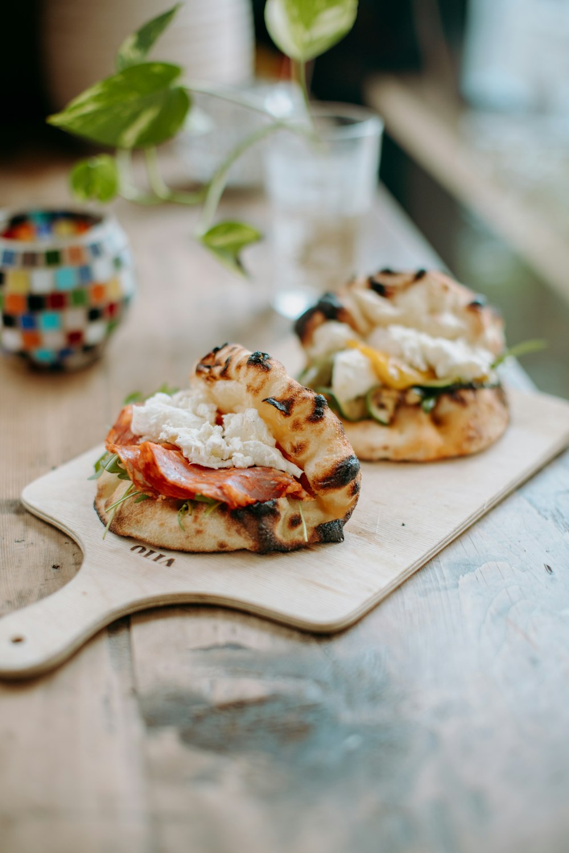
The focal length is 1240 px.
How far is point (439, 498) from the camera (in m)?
0.587
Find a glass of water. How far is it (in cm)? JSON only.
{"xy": [320, 201], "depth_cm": 79.8}
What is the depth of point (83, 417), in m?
0.683
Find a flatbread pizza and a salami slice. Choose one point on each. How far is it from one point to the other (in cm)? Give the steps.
Flatbread pizza: at (230, 461), depth ≈ 54.1 cm
Salami slice: at (201, 478), depth ≈ 53.0 cm
Difference in the image plane ≈ 1.3 cm
Depth difference = 54.1 − 53.0 = 1.1 cm
Straight-line distance = √(difference in the image plane² + depth difference²) = √(1.3² + 1.1²) = 1.7 cm
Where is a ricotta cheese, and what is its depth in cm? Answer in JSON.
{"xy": [209, 434], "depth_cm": 55.0}
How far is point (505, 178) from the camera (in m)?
1.069
